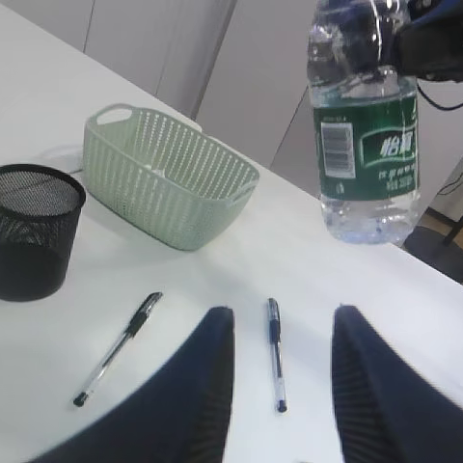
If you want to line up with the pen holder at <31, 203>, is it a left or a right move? That's left.
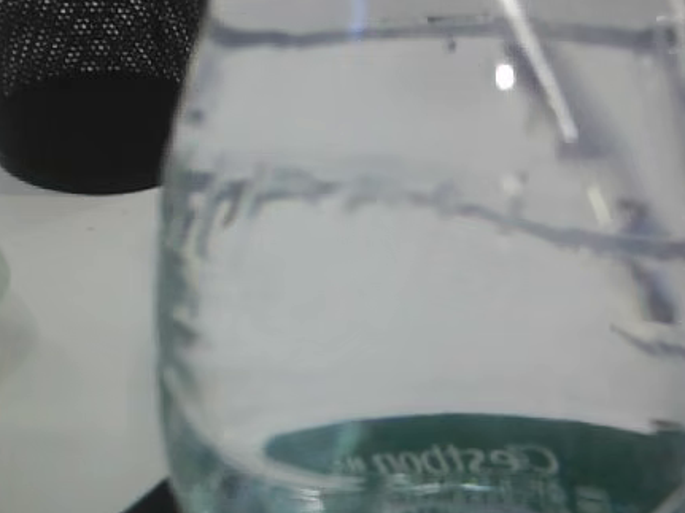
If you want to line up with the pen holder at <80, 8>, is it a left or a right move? That's left.
